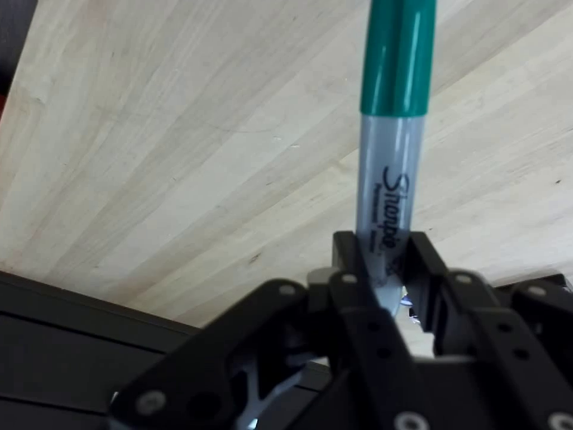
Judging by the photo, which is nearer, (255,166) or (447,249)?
(255,166)

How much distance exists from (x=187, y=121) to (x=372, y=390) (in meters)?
0.306

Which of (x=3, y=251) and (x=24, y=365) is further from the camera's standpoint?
(x=24, y=365)

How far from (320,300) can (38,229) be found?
508mm

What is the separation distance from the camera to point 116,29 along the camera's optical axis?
0.941 feet

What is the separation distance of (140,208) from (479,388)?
0.426m

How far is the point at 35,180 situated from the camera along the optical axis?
444 millimetres

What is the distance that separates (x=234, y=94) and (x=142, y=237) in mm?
265

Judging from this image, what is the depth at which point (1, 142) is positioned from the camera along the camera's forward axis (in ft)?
1.312

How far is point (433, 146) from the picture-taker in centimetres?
34.5

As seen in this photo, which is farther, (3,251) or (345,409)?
(3,251)

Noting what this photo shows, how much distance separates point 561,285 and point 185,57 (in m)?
0.488

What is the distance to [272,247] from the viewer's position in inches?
20.11

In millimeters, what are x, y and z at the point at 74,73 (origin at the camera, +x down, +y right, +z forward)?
(-102, -153, 323)

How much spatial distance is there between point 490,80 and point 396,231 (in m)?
0.195

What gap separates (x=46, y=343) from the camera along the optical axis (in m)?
0.679

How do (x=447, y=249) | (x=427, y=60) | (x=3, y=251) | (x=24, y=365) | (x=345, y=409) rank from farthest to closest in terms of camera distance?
1. (x=24, y=365)
2. (x=3, y=251)
3. (x=447, y=249)
4. (x=427, y=60)
5. (x=345, y=409)

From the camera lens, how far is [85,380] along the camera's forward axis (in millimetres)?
689

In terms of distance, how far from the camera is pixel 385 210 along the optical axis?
0.148 meters

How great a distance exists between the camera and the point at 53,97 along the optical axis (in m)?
0.345

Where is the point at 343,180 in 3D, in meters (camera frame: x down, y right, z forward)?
(-0.031, 0.051, 0.391)

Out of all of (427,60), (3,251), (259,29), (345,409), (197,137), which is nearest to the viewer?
(345,409)

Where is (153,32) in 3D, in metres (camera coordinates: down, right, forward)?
(-0.117, -0.086, 0.286)
